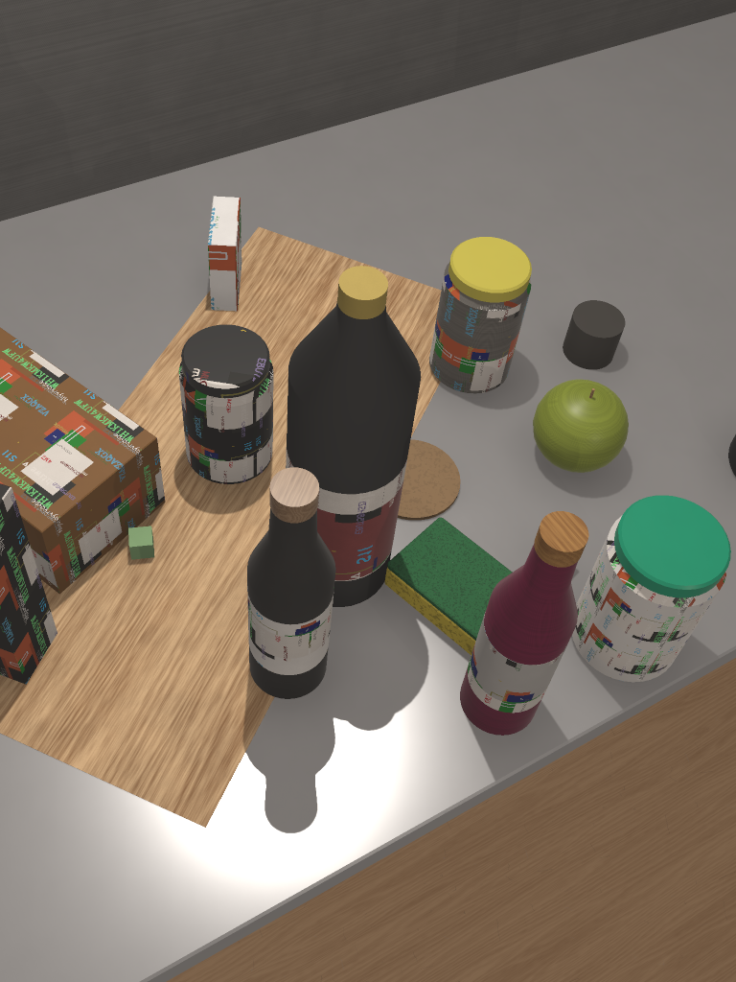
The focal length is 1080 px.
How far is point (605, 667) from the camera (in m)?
0.846
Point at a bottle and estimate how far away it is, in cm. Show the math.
Location: (290, 592)
Edges: (247, 583), (333, 583)
Span in pixels = 333 - 247 = 86 px
Actual span ≈ 5.7 cm
Distance from the camera = focal length × actual span / span in pixels = 1080 × 5.7 / 86 = 71.6 cm
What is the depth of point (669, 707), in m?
1.808
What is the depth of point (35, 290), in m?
1.064
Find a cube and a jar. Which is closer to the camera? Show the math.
Cube: at (141, 543), depth ≈ 87.7 cm
Jar: at (650, 587), depth ≈ 75.4 cm
Compare the depths: 75.4 < 87.7
Closer to the camera: jar
